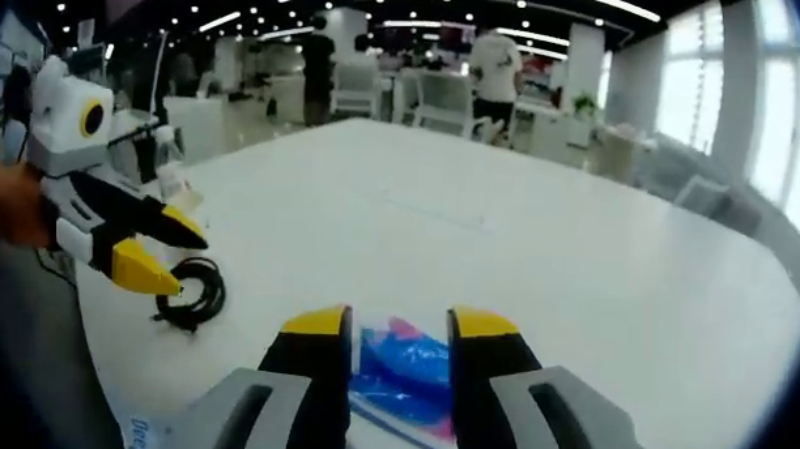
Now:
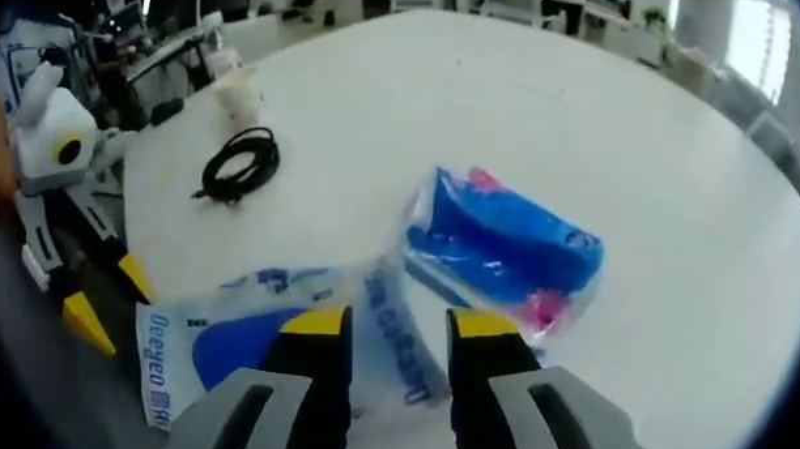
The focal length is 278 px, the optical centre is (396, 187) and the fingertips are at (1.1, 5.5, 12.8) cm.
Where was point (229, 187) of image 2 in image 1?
[184, 316]
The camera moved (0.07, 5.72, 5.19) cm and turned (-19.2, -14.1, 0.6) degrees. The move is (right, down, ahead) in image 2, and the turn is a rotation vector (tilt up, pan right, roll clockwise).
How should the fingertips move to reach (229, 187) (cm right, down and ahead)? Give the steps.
Match in image 1: (184, 316)
Lens distortion: too large to triangulate
Estimated depth ~ 24.5 cm
Right of the camera ~ -16.9 cm
Down from the camera ~ -0.1 cm
From the fingertips = (right, down, depth) - fingertips = (-16.9, -0.1, 24.5) - (1.1, 5.5, 12.8) = (-18.0, -5.6, 11.7) cm
Would the fingertips close on that exact spot? no
